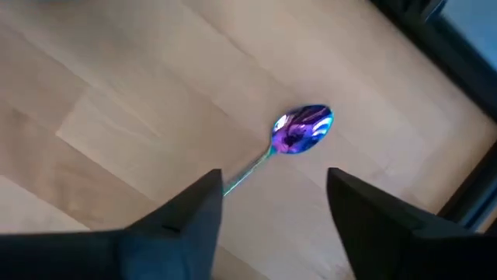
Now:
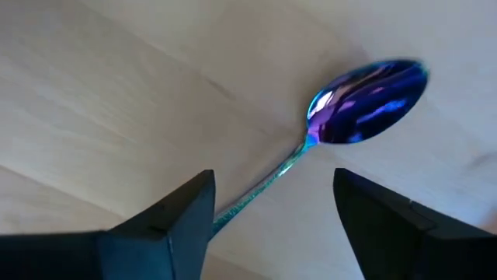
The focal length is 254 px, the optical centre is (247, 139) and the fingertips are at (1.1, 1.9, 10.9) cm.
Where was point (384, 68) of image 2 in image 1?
[312, 108]
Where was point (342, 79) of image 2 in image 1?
[291, 110]
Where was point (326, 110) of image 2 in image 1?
[282, 131]
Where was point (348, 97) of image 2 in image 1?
[293, 124]
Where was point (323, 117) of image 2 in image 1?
[280, 135]
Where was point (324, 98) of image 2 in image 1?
[282, 123]
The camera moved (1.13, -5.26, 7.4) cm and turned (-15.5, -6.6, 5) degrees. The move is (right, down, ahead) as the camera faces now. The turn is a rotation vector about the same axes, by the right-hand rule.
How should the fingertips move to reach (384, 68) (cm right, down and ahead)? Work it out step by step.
Same point in image 1: (312, 108)
Lens distortion: small
Corrected for the turn = (312, 108) rotated by (15.5, 6.6, -5) degrees = (344, 23)
Parallax in y = 23 − 68 = -45 px
Pixels from centre = 23 − 139 = -116 px
Depth = (focal length × move down − pixels from centre × move ahead) / parallax = (254 × (-5.26) − (-116) × 7.4) / (-45) = (-1336.04 − (-858.4)) / (-45) = -477.64 / (-45) = 10.6 cm
Right of the camera = (x − centre x) × depth / focal length = (384 − 247) × 10.6 / 254 = 5.7 cm
Down from the camera = (y − centre y) × depth / focal length = (68 − 139) × 10.6 / 254 = -3.0 cm
From the fingertips = (right, down, depth) − fingertips = (5.7, -3.0, 10.6) − (1.1, 1.9, 10.9) = (4.6, -4.9, -0.3) cm
Would the fingertips close on that exact spot? no
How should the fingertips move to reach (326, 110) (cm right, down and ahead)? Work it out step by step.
Same point in image 1: (282, 131)
Lens distortion: small
Corrected for the turn = (282, 131) rotated by (15.5, 6.6, -5) degrees = (311, 54)
Parallax in y = 54 − 110 = -56 px
Pixels from centre = 54 − 139 = -85 px
Depth = (focal length × move down − pixels from centre × move ahead) / parallax = (254 × (-5.26) − (-85) × 7.4) / (-56) = (-1336.04 − (-629)) / (-56) = -707.04 / (-56) = 12.6 cm
Right of the camera = (x − centre x) × depth / focal length = (326 − 247) × 12.6 / 254 = 3.9 cm
Down from the camera = (y − centre y) × depth / focal length = (110 − 139) × 12.6 / 254 = -1.4 cm
From the fingertips = (right, down, depth) − fingertips = (3.9, -1.4, 12.6) − (1.1, 1.9, 10.9) = (2.8, -3.3, 1.7) cm
Would the fingertips close on that exact spot? no
